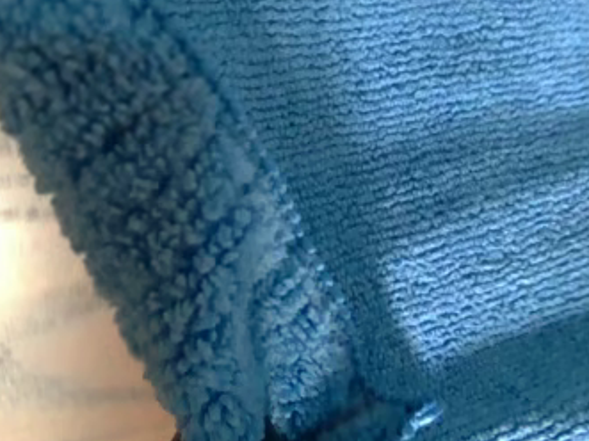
[request] When you look at this photo, can you tell me which of the two, the surface at (454,299) or the surface at (184,192), is positioned farther away from the camera that took it?
[reply] surface at (454,299)
[request] When you look at this photo, can you tell me which of the two, the surface at (561,361) or the surface at (541,2), is positioned farther away from the camera that took it?
[reply] surface at (561,361)
[request] When you look at this photo, can you tell me which of the two, the surface at (499,260) or the surface at (120,88), is positioned farther away from the camera that took it?
[reply] surface at (499,260)
[request] Measure how far the surface at (561,361) and the surface at (82,377) are from each other. Give it in cm. Digits only.
[reply] 14
[request] Along the viewing direction, how far away is the surface at (82,377) (cm)? Digits only.
[reply] 16
